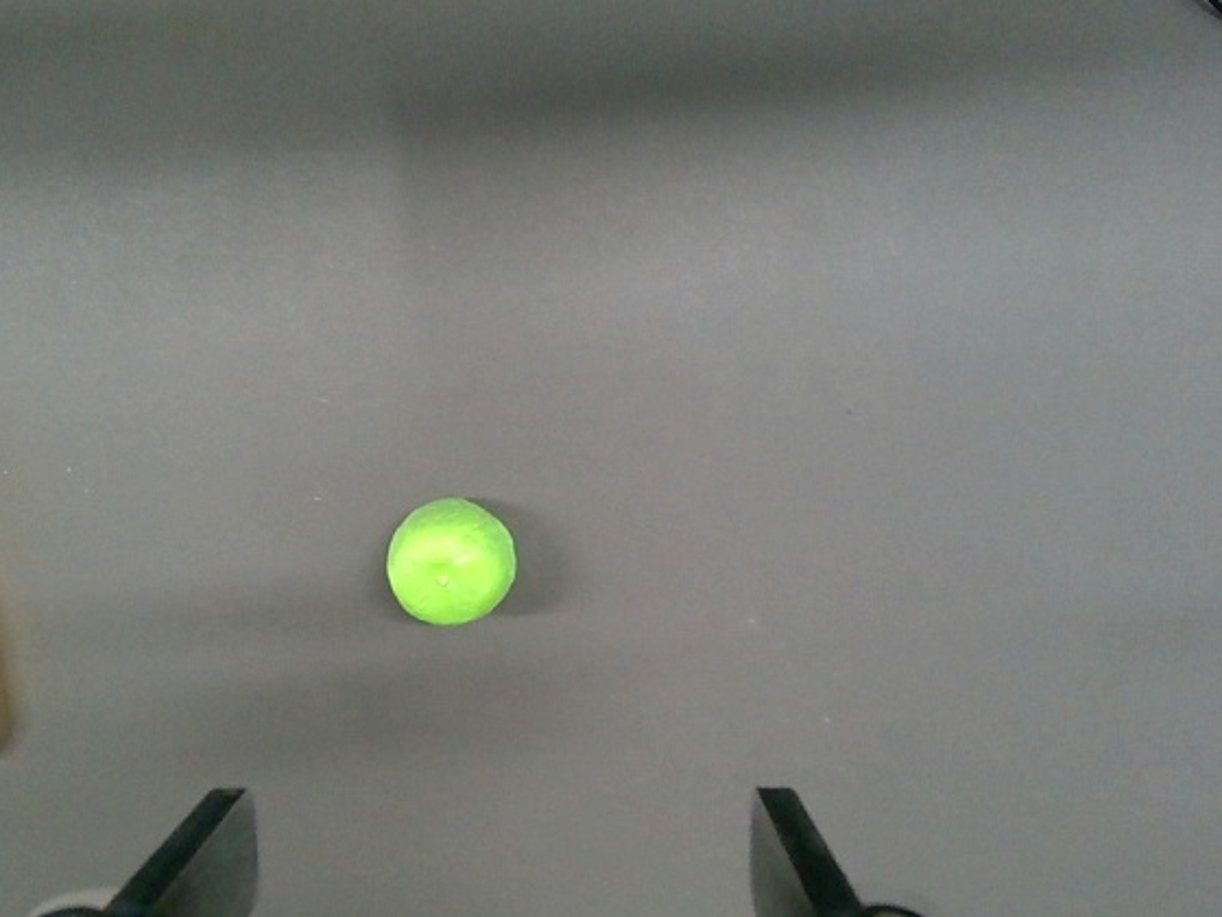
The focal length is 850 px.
Depth of the apple at (448, 562) from the viewer? Tell me briefly.
The z-distance from the camera to the apple at (448, 562) is 47.8 centimetres.
Before the grasp: does the apple at (448, 562) fit within a 10 centimetres grip aperture? (yes/no)
yes
